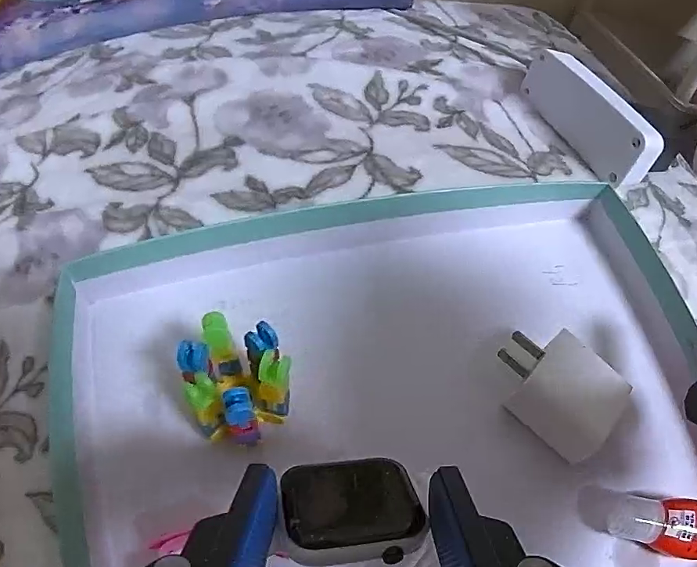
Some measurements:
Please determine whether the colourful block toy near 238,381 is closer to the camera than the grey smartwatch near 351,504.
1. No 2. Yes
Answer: 1
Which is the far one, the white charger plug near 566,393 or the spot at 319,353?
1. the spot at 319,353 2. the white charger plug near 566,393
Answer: 1
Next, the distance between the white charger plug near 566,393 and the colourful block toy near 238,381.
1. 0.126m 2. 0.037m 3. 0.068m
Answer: 1
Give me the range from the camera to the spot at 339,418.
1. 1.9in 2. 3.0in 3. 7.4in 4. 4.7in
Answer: 3
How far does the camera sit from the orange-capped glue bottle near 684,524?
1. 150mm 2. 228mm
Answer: 1
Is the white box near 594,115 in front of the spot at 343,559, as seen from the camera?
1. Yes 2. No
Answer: 2
